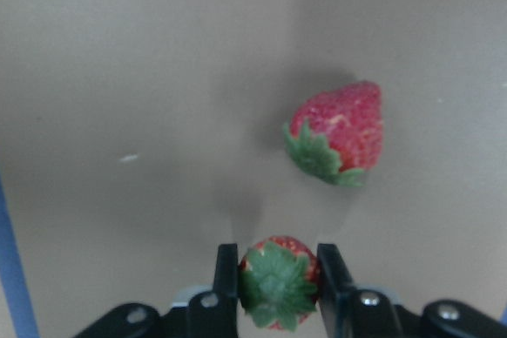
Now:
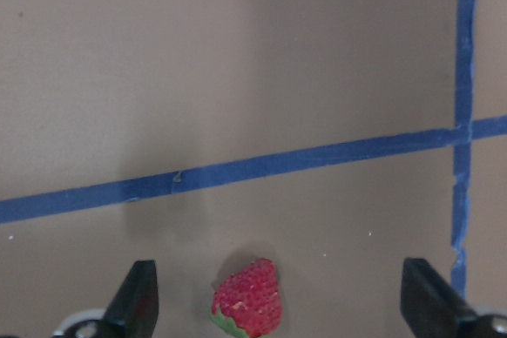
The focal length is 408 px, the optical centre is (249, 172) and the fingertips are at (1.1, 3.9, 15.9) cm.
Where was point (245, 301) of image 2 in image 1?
[348, 116]
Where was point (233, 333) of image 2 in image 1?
[318, 158]
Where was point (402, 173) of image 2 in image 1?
out of view
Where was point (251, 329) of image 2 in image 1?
[346, 154]
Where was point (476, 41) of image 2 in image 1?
out of view
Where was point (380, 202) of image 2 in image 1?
out of view
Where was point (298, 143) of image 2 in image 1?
out of view
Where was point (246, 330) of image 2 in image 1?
[341, 154]
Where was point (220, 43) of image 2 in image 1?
out of view
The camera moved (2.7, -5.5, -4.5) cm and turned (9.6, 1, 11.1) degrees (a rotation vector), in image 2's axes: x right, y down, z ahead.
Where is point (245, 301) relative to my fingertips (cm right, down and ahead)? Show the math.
In image 1: (348, 116)
Lens distortion: small
Corrected for the turn = (348, 116) rotated by (-9.6, -1, -11.1) degrees = (333, 167)
Disparity in y = 167 - 301 = -134 px
Pixels from centre = 167 - 172 = -5 px
Depth = (focal length · move down - pixels from centre · move ahead) / disparity = (408 · (-5.5) - (-5) · (-4.5)) / (-134) = (-2244 - 22.5) / (-134) = -2266.5 / (-134) = 16.9 cm
Right of the camera = (x - centre x) · depth / focal length = (245 - 249) · 16.9 / 408 = -0.2 cm
Down from the camera = (y - centre y) · depth / focal length = (301 - 172) · 16.9 / 408 = 5.3 cm
From the fingertips = (right, down, depth) - fingertips = (-0.2, 5.3, 16.9) - (1.1, 3.9, 15.9) = (-1.3, 1.4, 1.0) cm
Would the fingertips close on that exact spot? maybe
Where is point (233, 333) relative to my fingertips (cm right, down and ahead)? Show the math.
In image 1: (318, 158)
Lens distortion: small
Corrected for the turn = (318, 158) rotated by (-9.6, -1, -11.1) degrees = (314, 214)
Disparity in y = 214 - 333 = -119 px
Pixels from centre = 214 - 172 = 42 px
Depth = (focal length · move down - pixels from centre · move ahead) / disparity = (408 · (-5.5) - 42 · (-4.5)) / (-119) = (-2244 - (-189)) / (-119) = -2055 / (-119) = 17.3 cm
Right of the camera = (x - centre x) · depth / focal length = (233 - 249) · 17.3 / 408 = -0.7 cm
Down from the camera = (y - centre y) · depth / focal length = (333 - 172) · 17.3 / 408 = 6.8 cm
From the fingertips = (right, down, depth) - fingertips = (-0.7, 6.8, 17.3) - (1.1, 3.9, 15.9) = (-1.8, 2.9, 1.4) cm
Would the fingertips close on that exact spot? no
